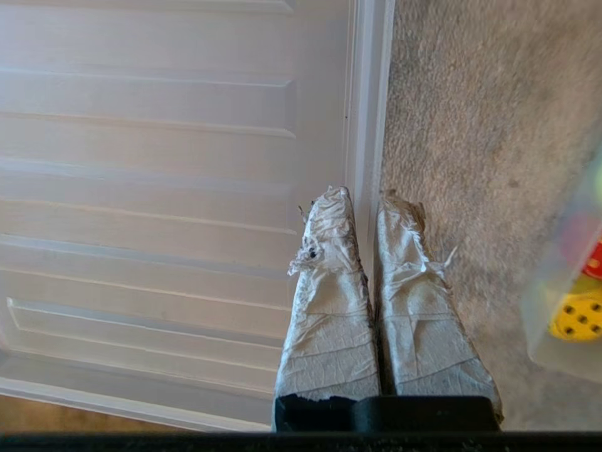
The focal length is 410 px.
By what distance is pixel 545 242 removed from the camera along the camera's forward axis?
37.6 cm

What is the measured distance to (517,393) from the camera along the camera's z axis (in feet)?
1.418

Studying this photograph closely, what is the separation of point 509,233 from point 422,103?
154 millimetres

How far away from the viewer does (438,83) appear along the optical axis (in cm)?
35.9

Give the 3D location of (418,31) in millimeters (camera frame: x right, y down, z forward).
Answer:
(105, -173, 350)

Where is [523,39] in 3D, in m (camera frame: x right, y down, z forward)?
(0.191, -0.161, 0.331)

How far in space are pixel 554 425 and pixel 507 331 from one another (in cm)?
13.7

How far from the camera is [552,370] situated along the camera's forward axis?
1.362 feet

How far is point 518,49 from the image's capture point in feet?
1.095

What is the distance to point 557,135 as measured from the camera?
1.132 feet

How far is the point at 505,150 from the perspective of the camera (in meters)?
0.360

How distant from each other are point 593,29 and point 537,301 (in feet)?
0.787

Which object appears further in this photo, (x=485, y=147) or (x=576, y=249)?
(x=485, y=147)

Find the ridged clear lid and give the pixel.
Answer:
(131,189)

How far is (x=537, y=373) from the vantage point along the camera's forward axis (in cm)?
42.0

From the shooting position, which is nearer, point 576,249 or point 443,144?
point 576,249

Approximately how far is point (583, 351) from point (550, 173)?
0.594 feet
